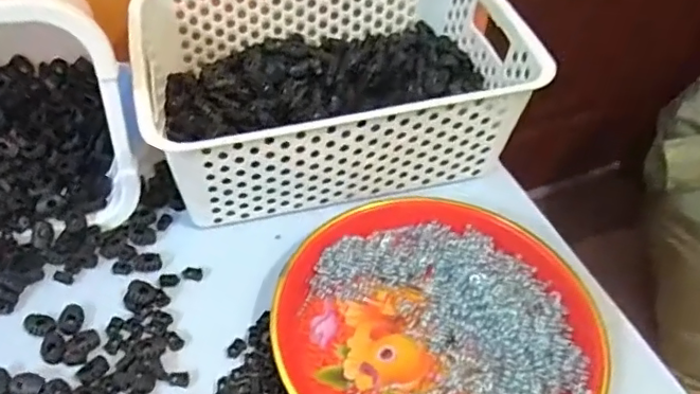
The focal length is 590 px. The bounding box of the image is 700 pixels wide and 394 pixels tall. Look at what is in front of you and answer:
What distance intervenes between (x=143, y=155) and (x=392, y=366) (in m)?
0.29

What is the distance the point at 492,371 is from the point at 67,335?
0.989 feet

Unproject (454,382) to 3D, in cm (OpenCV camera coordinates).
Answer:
(7.0, 12.6, 40.4)

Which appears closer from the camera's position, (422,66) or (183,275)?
(183,275)

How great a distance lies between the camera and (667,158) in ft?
3.72

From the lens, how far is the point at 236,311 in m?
0.44

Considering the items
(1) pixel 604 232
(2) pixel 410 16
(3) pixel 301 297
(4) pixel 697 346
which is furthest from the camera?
(1) pixel 604 232

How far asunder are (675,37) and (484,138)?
46.08 inches

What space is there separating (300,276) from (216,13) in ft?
0.88

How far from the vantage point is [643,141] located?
61.91 inches

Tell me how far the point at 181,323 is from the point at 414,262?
18.3 centimetres

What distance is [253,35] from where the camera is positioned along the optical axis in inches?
22.69

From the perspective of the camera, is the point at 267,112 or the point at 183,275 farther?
the point at 267,112

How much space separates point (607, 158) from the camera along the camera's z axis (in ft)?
5.32

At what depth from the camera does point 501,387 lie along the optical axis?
401 mm

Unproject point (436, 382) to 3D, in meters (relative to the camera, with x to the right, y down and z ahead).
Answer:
(0.058, 0.126, 0.405)

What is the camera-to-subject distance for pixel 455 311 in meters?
0.43

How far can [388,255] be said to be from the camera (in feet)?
1.52

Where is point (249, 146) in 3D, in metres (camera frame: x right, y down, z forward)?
(-0.071, -0.035, 0.413)

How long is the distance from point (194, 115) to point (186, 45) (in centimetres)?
10.6

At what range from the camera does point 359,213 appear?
1.567 feet

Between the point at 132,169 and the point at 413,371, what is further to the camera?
the point at 132,169

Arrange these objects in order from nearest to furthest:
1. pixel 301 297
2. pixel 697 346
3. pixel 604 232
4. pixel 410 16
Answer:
pixel 301 297, pixel 410 16, pixel 697 346, pixel 604 232
